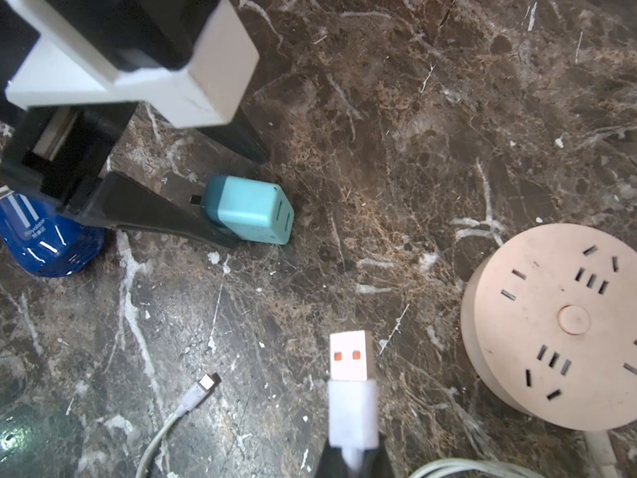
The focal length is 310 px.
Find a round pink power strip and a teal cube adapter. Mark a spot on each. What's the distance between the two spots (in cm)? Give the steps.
Round pink power strip: pixel (571, 331), depth ≈ 15.9 cm
Teal cube adapter: pixel (249, 207), depth ≈ 17.9 cm
Offset across the image ≈ 18.4 cm
Depth offset = 17.9 - 15.9 = 2.0 cm
Total distance = √(offset across the image² + depth offset²) = √(18.4² + 2.0²) = 18.5 cm
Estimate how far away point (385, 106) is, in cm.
23.2
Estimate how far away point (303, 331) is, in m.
0.201
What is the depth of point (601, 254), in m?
0.167
